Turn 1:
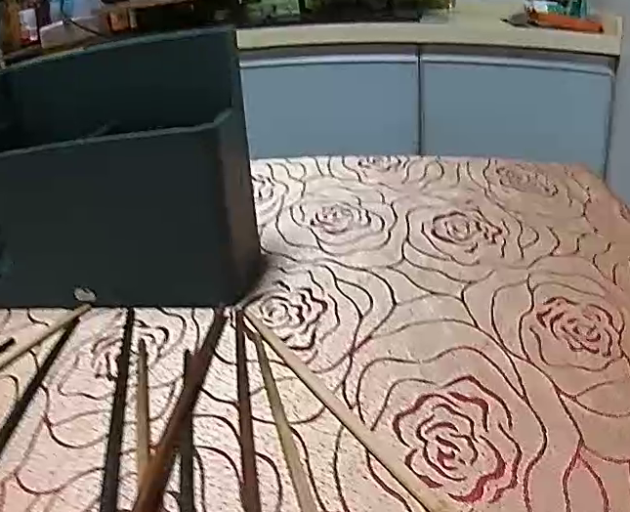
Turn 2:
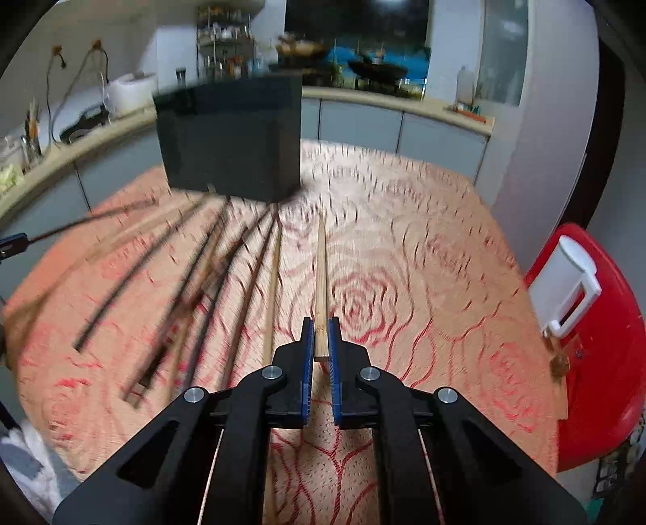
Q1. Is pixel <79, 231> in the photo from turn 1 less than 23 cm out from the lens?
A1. nope

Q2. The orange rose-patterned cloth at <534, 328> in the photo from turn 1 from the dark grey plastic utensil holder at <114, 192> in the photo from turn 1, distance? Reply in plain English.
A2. The estimated distance from the dark grey plastic utensil holder at <114, 192> in the photo from turn 1 to the orange rose-patterned cloth at <534, 328> in the photo from turn 1 is 25.6 cm.

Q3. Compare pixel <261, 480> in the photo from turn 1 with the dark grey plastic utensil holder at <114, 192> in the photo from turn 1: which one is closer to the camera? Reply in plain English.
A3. Of pixel <261, 480> in the photo from turn 1 and the dark grey plastic utensil holder at <114, 192> in the photo from turn 1, the lower depth value goes to pixel <261, 480> in the photo from turn 1.

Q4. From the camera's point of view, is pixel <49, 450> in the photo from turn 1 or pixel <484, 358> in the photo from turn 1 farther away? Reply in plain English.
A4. Of pixel <484, 358> in the photo from turn 1 and pixel <49, 450> in the photo from turn 1, the one with the larger depth is pixel <484, 358> in the photo from turn 1.

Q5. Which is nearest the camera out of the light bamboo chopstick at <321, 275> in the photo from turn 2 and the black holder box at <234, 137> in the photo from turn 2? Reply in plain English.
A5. Weighing the light bamboo chopstick at <321, 275> in the photo from turn 2 against the black holder box at <234, 137> in the photo from turn 2 for camera distance, the nearer is the light bamboo chopstick.

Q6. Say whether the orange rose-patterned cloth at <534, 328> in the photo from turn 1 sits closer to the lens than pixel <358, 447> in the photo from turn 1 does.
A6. nope

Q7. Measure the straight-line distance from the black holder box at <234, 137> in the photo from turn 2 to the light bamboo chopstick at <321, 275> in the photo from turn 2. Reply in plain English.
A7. The black holder box at <234, 137> in the photo from turn 2 and the light bamboo chopstick at <321, 275> in the photo from turn 2 are 18.9 cm apart.

